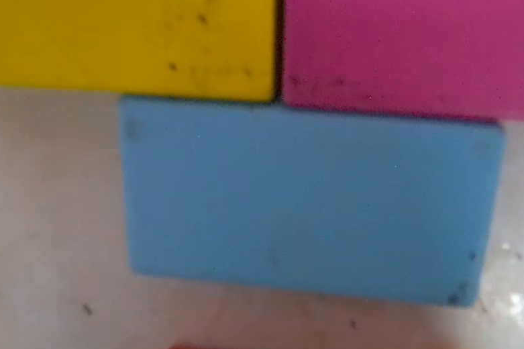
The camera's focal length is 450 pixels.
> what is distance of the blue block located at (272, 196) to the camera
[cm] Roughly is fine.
~7 cm
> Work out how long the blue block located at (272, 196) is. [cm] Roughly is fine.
~6 cm
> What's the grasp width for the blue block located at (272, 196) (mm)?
~27 mm
